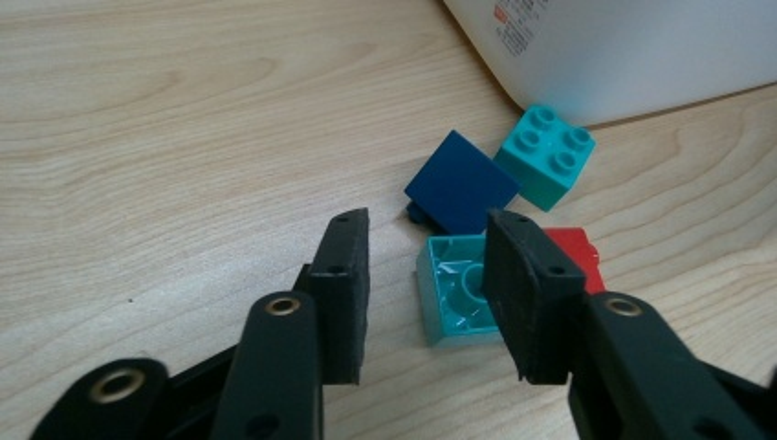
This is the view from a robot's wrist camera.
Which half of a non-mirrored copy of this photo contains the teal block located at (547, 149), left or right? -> Right
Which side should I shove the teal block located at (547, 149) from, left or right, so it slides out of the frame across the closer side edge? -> Left
